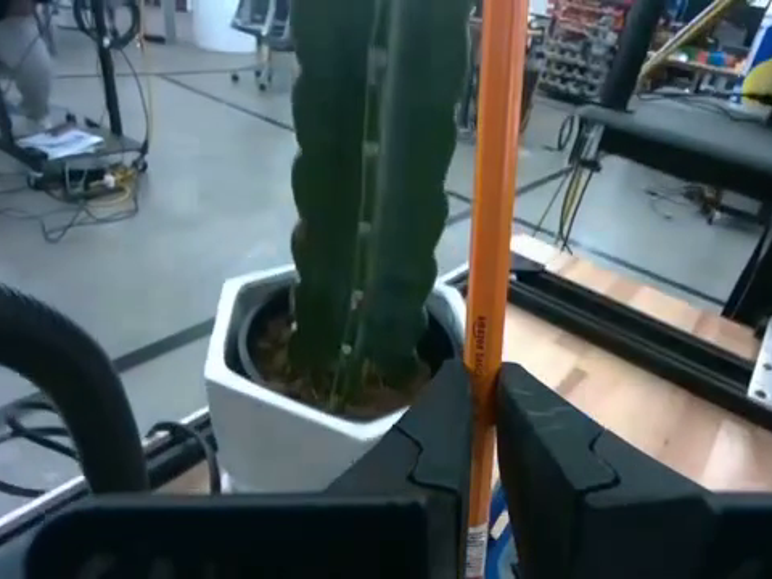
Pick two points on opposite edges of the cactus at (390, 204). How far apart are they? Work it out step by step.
Actual size ~ 6.3 cm
Opposite edges: (297, 204), (446, 205)
Size in pixels = sqrt((446 - 297)**2 + (205 - 204)**2) = 149 px
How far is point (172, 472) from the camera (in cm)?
32.6
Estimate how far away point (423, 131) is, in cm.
20.4
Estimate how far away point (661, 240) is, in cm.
309.2
